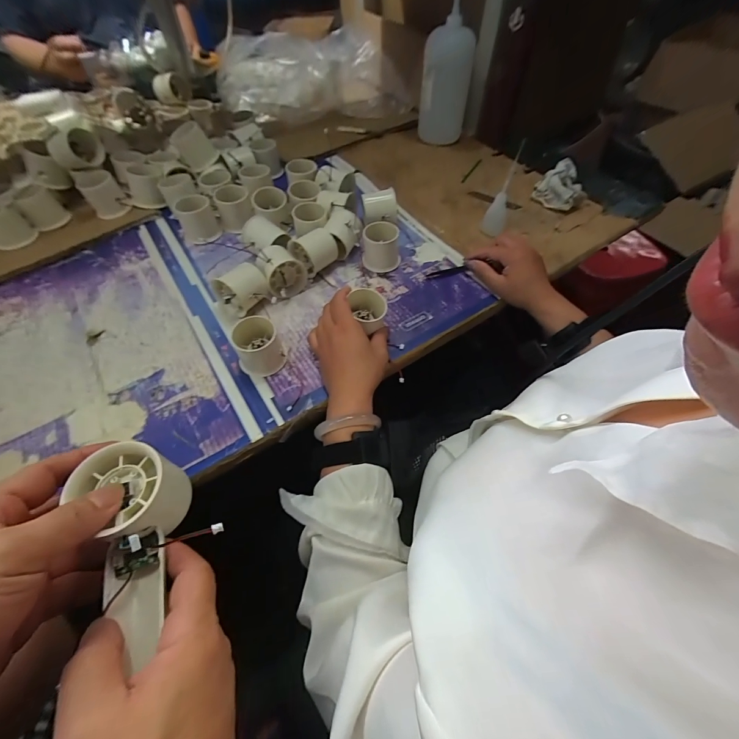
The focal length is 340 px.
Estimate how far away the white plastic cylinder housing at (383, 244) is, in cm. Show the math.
Edge pixels: (380, 220), (380, 273)
Physical size ≈ 7.9 cm
Size in pixels = 273 - 220 = 53 px
Distance = focal length · physical size / size in pixels = 340 · 7.9 / 53 = 50.7 cm
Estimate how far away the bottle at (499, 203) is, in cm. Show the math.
Edge pixels: (524, 138), (499, 235)
Physical size ≈ 15.0 cm
Size in pixels = √((524 - 499)² + (235 - 138)²) = 100 px
Distance = focal length · physical size / size in pixels = 340 · 15.0 / 100 = 51.0 cm
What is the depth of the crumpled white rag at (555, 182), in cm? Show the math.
Edge pixels: (533, 200), (574, 163)
Physical size ≈ 9.9 cm
Size in pixels = √((574 - 533)² + (200 - 163)²) = 55 px
Distance = focal length · physical size / size in pixels = 340 · 9.9 / 55 = 61.2 cm
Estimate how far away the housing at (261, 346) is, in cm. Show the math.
Edge pixels: (247, 316), (269, 376)
Physical size ≈ 7.5 cm
Size in pixels = √((269 - 247)² + (376 - 316)²) = 64 px
Distance = focal length · physical size / size in pixels = 340 · 7.5 / 64 = 39.8 cm
